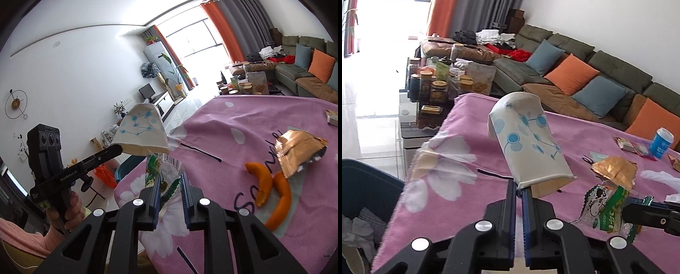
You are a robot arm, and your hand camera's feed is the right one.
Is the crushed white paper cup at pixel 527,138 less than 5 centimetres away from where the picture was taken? no
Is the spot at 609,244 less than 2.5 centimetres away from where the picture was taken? no
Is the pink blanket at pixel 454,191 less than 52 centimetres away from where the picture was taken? yes
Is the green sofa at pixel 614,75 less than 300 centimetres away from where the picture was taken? yes
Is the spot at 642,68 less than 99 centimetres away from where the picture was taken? no
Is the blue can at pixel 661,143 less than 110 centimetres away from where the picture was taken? yes
